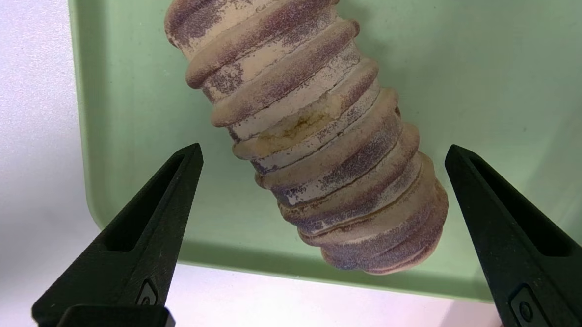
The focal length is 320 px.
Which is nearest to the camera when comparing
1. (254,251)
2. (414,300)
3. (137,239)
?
(137,239)

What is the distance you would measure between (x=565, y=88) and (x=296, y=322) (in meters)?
0.205

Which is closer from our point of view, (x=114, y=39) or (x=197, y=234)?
(x=114, y=39)

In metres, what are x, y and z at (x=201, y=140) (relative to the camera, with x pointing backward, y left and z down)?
(-0.157, 0.044, -0.011)

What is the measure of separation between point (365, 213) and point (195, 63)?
0.277 ft

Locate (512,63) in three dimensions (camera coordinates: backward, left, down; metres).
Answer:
(-0.144, -0.102, -0.046)

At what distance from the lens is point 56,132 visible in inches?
6.11

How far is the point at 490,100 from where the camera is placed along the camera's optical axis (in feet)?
0.497

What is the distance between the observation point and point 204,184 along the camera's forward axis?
0.549ft

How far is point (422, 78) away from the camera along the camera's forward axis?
0.146m

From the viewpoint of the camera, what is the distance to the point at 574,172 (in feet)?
0.556

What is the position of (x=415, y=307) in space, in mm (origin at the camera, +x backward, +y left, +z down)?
(-214, -85, 98)

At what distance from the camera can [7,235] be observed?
17.9 cm

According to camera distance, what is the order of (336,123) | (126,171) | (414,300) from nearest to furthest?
(336,123) → (126,171) → (414,300)

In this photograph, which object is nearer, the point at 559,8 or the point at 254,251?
the point at 559,8

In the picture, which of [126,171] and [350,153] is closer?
[350,153]

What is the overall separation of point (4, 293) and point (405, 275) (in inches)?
9.79

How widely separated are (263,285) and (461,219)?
126 millimetres

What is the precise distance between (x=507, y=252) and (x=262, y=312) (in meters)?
0.169

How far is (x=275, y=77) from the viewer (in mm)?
102

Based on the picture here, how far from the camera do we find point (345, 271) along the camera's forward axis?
0.189 m

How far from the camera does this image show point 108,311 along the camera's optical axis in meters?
0.055

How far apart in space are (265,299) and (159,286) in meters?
0.139
